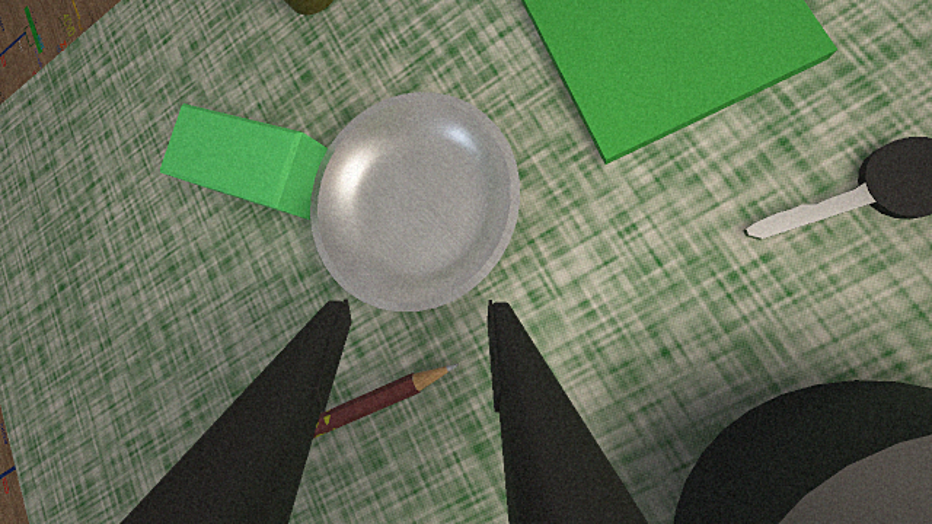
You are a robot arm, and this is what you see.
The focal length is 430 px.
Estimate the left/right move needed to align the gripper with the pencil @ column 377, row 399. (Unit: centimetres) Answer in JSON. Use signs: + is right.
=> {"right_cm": -1.7}
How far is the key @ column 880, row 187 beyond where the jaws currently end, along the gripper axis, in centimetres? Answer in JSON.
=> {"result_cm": 1.8}
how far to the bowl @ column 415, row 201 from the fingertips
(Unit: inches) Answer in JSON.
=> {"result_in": 2.0}
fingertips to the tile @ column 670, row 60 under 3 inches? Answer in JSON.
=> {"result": false}
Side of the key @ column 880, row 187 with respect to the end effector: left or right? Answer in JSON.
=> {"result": "right"}
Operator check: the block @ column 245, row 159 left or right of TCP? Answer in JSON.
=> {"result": "left"}
